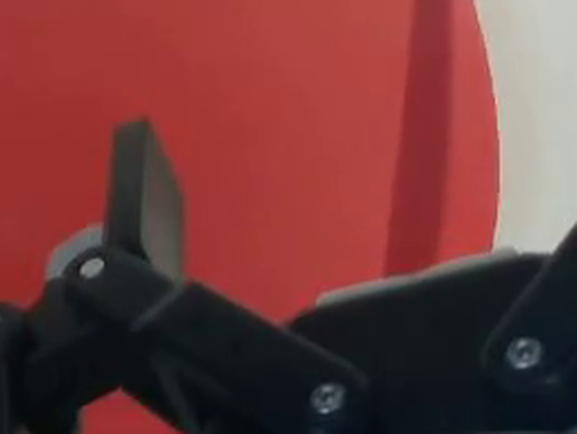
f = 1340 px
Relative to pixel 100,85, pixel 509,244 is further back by 7.9 cm.
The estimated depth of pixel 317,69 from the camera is 52.1 cm.
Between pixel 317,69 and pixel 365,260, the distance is 9.6 cm.
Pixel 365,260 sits 57.7 cm from the camera.
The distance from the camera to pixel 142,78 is 51.2 cm.
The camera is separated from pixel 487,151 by 53.1 cm.
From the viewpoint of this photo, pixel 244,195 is 54.9 cm away.
